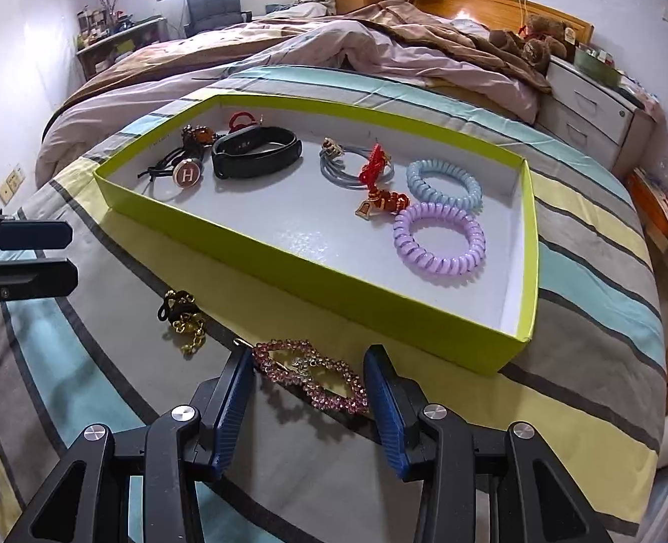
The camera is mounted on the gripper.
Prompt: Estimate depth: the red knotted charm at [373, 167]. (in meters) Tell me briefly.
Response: The red knotted charm at [373, 167] has a depth from the camera of 0.177 meters.

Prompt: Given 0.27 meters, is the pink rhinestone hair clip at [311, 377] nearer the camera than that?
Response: yes

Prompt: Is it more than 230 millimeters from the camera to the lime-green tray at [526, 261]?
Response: no

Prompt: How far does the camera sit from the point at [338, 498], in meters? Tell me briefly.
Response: Along the camera's viewing axis, the point at [338, 498] is 0.089 meters out.

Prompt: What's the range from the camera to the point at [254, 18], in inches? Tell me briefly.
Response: The point at [254, 18] sits 72.9 inches from the camera.

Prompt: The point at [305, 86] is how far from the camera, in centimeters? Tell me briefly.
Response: From the viewpoint of this photo, the point at [305, 86] is 34.0 centimeters away.

